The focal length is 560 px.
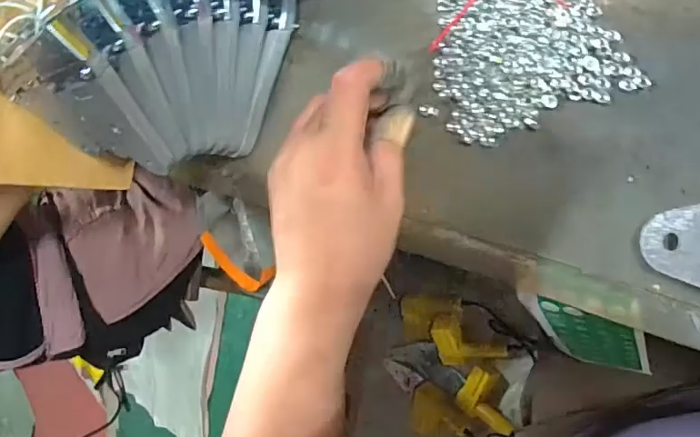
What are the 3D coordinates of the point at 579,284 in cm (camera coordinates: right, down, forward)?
(11.1, 3.1, 25.4)

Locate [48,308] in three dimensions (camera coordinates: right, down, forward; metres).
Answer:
(-0.516, 0.117, 0.830)

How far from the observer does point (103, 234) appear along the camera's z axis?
909 mm

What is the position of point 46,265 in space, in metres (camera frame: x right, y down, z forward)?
(-0.506, 0.049, 0.818)

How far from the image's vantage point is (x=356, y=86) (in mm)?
261

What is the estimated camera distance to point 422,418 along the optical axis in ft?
3.85

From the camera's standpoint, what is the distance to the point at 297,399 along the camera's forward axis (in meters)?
0.29

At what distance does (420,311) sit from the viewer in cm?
120.3

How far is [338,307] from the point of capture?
286mm

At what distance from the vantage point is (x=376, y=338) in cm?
133.3

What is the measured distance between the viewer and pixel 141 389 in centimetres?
202.5

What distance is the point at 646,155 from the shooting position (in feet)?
0.78
